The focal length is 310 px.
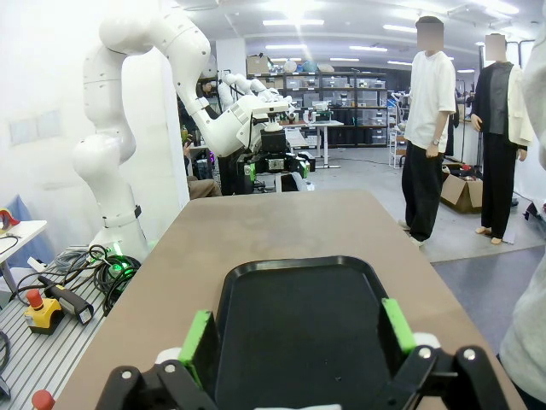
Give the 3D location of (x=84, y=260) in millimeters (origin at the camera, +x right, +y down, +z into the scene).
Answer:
(-563, 142, 842)

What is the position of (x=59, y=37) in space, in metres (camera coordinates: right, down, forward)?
(-1.412, -1.207, 1.520)

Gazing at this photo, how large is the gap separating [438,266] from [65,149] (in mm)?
2801

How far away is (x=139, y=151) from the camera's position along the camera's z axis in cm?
181.5

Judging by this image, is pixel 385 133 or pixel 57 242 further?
pixel 385 133

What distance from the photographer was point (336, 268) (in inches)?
21.14

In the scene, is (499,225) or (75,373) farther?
(499,225)

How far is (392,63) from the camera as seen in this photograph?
5368mm

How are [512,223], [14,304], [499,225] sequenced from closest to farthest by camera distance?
[14,304], [499,225], [512,223]

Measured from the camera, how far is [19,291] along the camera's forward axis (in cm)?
69.0

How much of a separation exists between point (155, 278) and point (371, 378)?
42.4cm

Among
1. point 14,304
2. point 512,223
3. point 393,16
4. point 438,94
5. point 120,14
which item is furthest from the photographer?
point 393,16

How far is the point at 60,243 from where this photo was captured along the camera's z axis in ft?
6.822

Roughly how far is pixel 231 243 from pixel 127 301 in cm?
26.5

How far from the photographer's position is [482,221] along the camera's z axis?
2362 millimetres

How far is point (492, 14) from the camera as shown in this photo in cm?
276.5

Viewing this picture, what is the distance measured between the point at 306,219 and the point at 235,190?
247.1 centimetres

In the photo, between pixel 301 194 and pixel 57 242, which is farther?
pixel 57 242

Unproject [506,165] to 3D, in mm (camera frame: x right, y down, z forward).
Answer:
(1820, -378, 1853)

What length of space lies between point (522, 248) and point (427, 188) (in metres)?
1.187

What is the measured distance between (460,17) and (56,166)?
5.248 metres

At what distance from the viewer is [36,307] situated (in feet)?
1.840

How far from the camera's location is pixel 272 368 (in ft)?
1.140
